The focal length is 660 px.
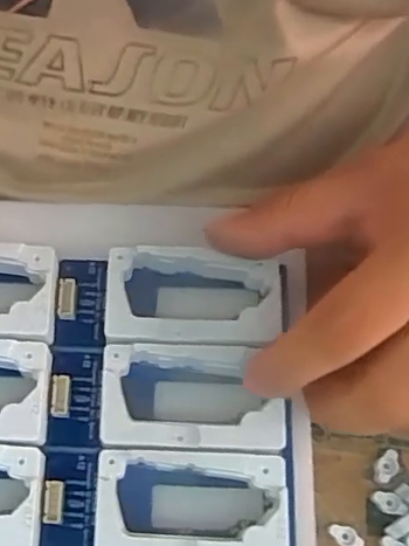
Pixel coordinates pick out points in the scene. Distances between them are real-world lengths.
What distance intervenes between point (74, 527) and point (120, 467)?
0.03m

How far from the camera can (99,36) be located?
10.28 inches

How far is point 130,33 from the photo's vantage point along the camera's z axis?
26.0 centimetres

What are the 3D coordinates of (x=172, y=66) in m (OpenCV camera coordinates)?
(-0.014, -0.078, 0.265)

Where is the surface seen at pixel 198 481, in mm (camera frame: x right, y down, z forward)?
(-3, 81, 249)

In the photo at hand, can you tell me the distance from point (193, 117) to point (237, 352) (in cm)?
9.4

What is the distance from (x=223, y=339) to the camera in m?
0.26

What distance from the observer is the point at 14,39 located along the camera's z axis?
26.3cm

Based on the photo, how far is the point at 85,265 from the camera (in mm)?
280

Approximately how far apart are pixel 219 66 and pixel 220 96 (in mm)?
11

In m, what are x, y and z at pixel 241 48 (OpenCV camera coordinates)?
(0.011, -0.081, 0.259)

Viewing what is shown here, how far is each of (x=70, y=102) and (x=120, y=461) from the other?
5.70 inches

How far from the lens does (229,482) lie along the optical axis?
0.25 meters

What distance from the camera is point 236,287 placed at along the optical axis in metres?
0.28

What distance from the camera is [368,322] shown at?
214 millimetres

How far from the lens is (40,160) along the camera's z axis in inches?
11.94
